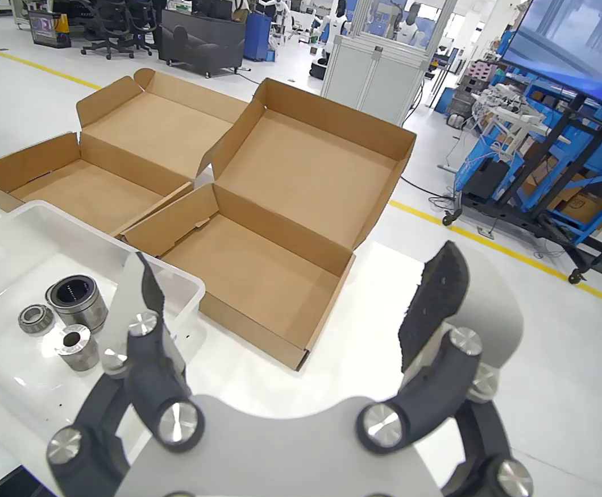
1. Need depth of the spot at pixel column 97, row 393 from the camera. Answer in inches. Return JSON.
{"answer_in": 3.0}
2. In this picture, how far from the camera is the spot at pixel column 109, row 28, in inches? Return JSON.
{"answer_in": 98.9}
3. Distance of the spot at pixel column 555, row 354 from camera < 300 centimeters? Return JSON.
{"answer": true}
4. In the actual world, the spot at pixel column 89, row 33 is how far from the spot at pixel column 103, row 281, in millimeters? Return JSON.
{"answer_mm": 3915}
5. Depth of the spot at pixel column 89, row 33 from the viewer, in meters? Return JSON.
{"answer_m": 2.674}
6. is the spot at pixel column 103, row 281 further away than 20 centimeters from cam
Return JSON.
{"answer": true}
